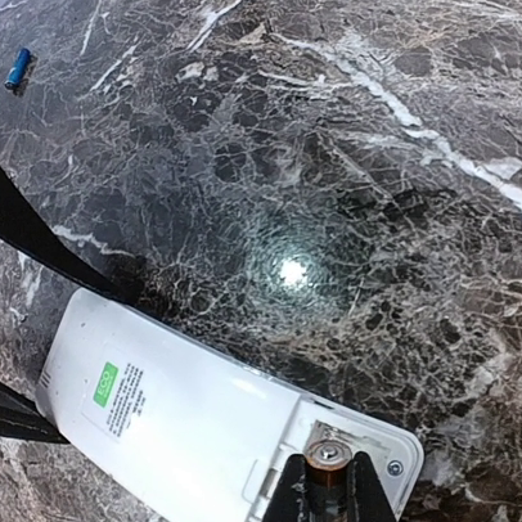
Tell me which way, left or right, the TCP should go for the blue battery at column 19, row 70. Answer: left
Along the approach axis, how far is the blue battery at column 19, row 70 ahead of the jaws, in inches? Answer: approximately 9.8 in
Measure how far the pale tan battery at column 328, row 458 is from the gripper's fingertips. (in inches) Answer: approximately 0.5 in
